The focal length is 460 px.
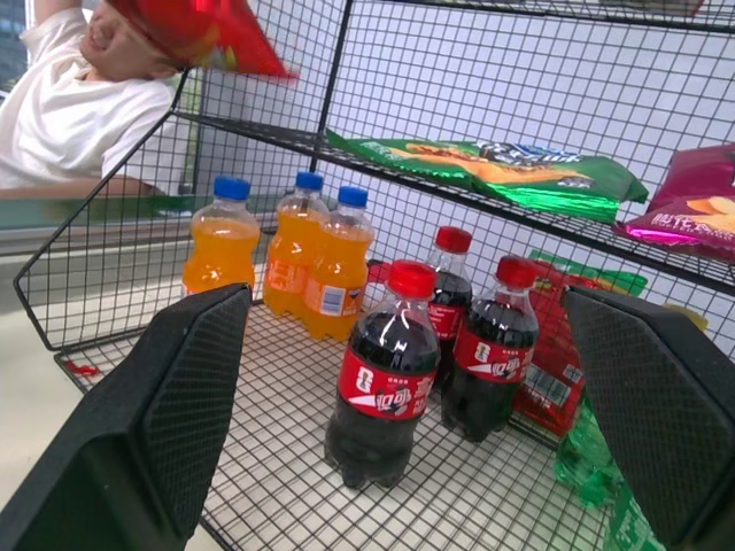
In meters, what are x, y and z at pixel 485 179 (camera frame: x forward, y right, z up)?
(0.225, 0.060, 0.048)

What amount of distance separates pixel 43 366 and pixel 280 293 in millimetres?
222

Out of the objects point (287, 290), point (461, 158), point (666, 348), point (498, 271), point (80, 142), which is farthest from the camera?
point (80, 142)

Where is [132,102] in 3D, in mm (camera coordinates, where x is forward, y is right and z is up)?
(904, -471, 350)

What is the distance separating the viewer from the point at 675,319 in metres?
0.074

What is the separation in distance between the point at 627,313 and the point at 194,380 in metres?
0.074

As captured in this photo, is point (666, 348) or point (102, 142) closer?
point (666, 348)

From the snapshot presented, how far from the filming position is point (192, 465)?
0.070m

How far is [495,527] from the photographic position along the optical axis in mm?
307

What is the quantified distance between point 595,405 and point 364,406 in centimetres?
20.9

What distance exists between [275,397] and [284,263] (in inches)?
6.13

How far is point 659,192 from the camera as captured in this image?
24.9cm

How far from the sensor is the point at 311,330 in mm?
473

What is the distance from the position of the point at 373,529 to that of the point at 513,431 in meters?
0.183

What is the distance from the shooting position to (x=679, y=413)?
65 millimetres

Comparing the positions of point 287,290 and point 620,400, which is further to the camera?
point 287,290

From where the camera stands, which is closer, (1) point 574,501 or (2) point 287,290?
(1) point 574,501

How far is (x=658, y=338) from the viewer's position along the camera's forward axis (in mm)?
71

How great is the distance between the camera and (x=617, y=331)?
0.080 metres

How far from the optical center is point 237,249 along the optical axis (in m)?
0.378

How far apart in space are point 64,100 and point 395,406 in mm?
937

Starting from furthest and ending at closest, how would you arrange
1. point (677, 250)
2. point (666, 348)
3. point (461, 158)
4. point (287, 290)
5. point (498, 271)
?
point (287, 290) > point (498, 271) > point (461, 158) > point (677, 250) > point (666, 348)

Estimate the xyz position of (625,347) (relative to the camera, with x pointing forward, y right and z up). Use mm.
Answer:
(78, 45, -12)
